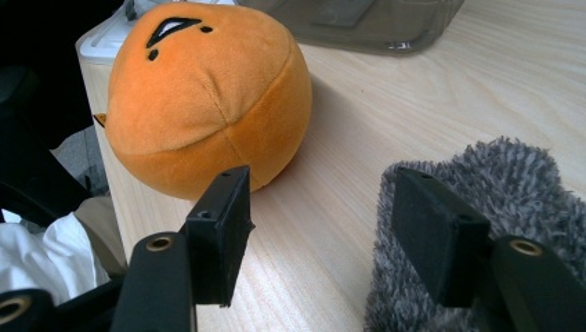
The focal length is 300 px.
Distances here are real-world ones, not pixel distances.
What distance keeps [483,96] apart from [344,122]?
8.7 centimetres

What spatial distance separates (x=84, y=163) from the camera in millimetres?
1481

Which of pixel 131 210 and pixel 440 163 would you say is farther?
pixel 131 210

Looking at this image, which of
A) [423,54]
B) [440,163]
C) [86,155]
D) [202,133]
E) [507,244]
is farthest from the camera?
[86,155]

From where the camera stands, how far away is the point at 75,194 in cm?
48.8

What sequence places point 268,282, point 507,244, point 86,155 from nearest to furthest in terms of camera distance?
point 507,244, point 268,282, point 86,155

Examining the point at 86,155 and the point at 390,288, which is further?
the point at 86,155

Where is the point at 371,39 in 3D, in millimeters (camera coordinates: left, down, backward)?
(-65, -105, -249)

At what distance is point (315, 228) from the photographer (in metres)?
0.173

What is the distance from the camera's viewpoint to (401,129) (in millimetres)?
192

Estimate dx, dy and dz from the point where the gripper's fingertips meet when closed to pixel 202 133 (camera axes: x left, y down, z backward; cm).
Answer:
(4.8, -2.1, -1.9)

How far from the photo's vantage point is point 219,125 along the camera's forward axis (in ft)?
0.431

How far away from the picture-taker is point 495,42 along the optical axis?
0.208 m

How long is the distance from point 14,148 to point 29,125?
38mm

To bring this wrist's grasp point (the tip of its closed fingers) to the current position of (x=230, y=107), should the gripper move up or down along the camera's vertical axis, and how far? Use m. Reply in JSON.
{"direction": "up", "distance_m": 0.032}

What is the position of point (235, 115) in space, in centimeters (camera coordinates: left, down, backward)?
(2.5, -2.2, -13.2)

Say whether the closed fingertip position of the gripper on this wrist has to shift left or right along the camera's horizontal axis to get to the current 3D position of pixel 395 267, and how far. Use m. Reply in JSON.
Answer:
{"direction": "right", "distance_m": 0.033}

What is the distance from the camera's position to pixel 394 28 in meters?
0.248

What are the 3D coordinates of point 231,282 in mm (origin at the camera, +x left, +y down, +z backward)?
(16, 30, -77)

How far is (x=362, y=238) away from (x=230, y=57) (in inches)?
4.43

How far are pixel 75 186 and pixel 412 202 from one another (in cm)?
56.1

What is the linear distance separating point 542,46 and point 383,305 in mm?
198

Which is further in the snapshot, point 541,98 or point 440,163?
point 541,98

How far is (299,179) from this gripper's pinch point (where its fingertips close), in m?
0.084

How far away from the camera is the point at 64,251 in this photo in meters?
0.320

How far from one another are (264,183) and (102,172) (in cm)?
149.9

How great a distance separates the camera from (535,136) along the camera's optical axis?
162mm
